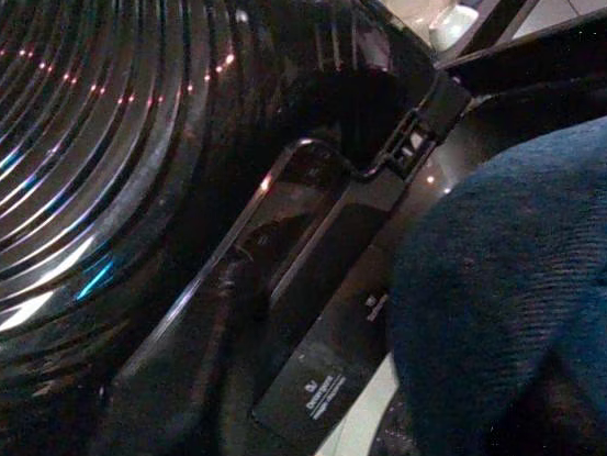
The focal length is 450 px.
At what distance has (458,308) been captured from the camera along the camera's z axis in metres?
0.081

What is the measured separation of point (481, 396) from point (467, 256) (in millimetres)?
27

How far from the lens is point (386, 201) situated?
0.796 feet

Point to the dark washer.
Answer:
[154,136]

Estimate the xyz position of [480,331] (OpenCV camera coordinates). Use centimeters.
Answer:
(3.0, 1.7, 7.4)

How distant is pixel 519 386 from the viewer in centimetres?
6.7

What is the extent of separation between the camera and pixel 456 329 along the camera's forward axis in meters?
0.079

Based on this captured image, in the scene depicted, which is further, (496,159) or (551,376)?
(496,159)

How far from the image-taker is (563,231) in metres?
0.078

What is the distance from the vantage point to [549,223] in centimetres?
8.0

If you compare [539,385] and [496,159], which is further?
[496,159]

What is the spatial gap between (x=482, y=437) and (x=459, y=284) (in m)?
0.027

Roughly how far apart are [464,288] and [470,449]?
0.089ft

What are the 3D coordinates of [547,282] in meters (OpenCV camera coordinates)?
(0.040, 0.009, 0.073)

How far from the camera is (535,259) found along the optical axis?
0.076 meters

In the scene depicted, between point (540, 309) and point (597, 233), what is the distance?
0.059 ft

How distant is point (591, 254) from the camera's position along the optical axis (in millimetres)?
75
